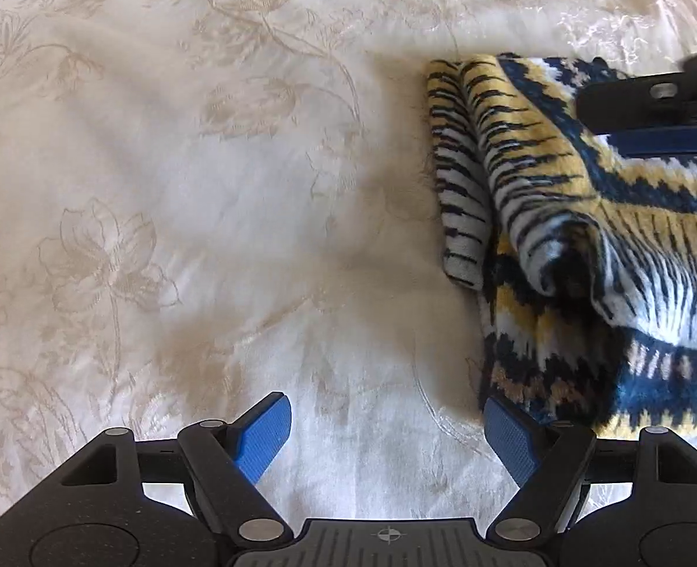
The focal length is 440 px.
What is the depth value of the spot at pixel [224, 53], in centimetres?

About 23 cm

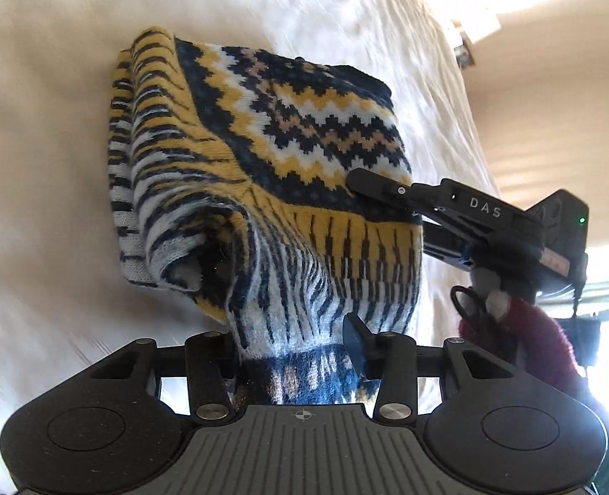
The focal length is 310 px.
What is the depth value of the spot at pixel [325, 25], in centimetres?

About 31 cm

